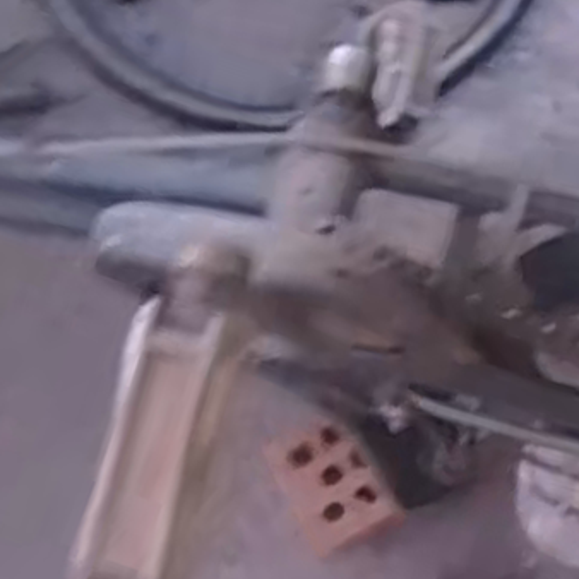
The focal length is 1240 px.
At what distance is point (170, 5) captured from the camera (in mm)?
1395

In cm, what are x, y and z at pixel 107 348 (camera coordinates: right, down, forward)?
(-18.0, 5.7, 128.4)

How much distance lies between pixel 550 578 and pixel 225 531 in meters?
0.309

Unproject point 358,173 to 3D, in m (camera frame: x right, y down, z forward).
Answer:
(0.032, -0.054, 0.580)

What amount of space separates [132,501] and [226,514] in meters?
0.835

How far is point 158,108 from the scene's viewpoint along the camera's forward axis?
4.312ft

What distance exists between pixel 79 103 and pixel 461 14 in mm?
423

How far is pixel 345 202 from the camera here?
1.888ft

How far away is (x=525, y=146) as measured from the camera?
1.303 meters

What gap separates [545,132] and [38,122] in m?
0.529

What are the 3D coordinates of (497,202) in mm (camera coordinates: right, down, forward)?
(103, -42, 608)

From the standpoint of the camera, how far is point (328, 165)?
57.5cm

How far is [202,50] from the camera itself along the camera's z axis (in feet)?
4.559

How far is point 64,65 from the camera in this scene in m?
1.307

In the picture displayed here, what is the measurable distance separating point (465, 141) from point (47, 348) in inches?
18.63

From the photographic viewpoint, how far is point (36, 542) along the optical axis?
1239mm

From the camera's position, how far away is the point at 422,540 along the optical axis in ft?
3.919

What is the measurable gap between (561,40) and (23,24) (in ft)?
1.911
